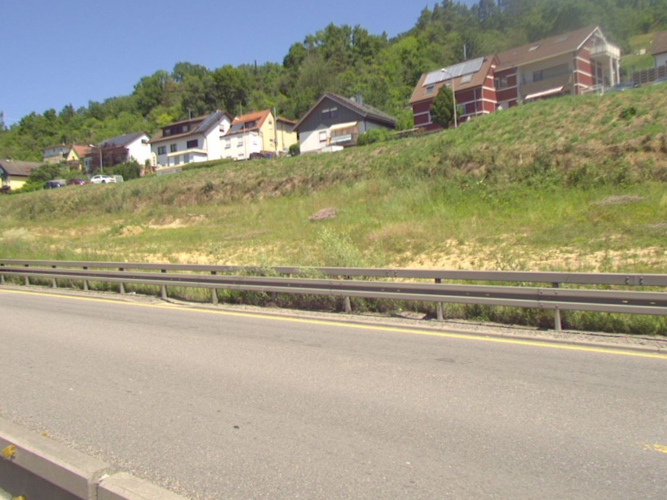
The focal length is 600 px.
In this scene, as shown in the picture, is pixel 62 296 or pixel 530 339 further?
pixel 62 296

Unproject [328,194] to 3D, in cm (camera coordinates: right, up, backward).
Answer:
(-48, 421, -4722)

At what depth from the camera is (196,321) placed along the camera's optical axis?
11.3m

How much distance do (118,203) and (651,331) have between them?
6740 cm

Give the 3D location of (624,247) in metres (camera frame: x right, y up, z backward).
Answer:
(7.87, 0.07, -16.93)

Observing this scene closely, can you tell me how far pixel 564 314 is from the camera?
9617 mm

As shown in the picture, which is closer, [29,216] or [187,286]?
[187,286]

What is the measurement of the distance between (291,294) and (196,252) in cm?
1910

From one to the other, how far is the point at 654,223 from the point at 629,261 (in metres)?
5.79

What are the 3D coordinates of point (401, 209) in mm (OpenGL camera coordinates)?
(3710, 2179, -33551)

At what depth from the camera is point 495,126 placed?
38053mm

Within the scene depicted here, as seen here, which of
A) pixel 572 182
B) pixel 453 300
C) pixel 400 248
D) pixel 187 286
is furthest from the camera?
pixel 572 182

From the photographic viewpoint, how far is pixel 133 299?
15.6 metres

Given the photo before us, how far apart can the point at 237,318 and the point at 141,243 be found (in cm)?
2801

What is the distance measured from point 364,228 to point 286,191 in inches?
1026

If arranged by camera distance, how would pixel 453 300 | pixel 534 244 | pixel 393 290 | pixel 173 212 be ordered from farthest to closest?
pixel 173 212
pixel 534 244
pixel 393 290
pixel 453 300

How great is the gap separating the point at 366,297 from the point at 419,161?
33029mm

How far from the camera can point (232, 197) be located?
59.7 metres

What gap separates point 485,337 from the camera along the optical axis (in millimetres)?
8956

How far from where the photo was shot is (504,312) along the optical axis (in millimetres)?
10683

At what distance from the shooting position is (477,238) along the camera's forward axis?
22.3m

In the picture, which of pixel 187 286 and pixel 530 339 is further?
pixel 187 286

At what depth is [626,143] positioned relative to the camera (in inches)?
1148
